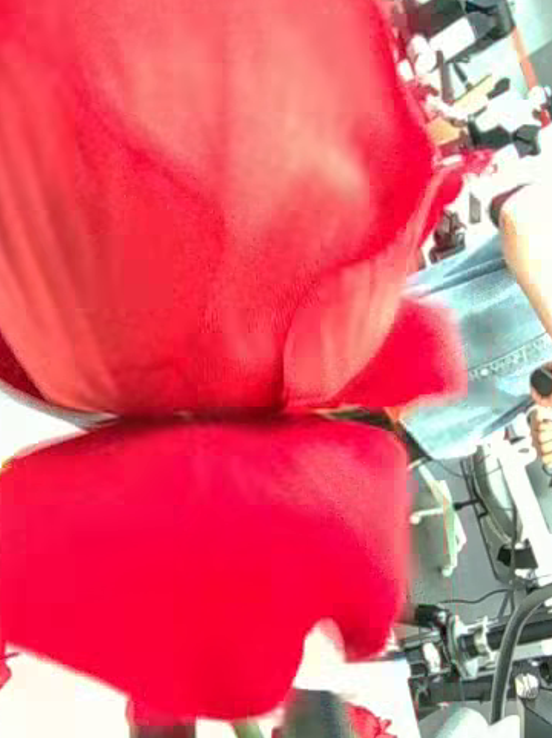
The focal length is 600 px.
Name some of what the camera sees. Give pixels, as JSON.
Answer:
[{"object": "red rose", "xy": [187, 298]}]

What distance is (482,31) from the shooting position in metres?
2.294

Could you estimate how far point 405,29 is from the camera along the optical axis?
94.77 inches

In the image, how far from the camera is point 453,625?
1.057 m

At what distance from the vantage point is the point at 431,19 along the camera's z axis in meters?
2.362

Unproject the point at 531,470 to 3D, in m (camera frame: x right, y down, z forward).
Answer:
(1.171, 0.470, 2.798)

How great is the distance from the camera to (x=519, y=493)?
2.680m

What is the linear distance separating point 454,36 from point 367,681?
2.340 meters

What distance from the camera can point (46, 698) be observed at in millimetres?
433

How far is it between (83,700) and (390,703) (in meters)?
0.380

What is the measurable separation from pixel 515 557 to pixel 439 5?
2.768 metres

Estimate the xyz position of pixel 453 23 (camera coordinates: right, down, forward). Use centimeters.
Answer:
(64.5, -126.3, 230.6)

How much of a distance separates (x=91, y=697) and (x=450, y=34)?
8.209 feet

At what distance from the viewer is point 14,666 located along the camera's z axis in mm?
423

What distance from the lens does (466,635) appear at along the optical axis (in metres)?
1.035
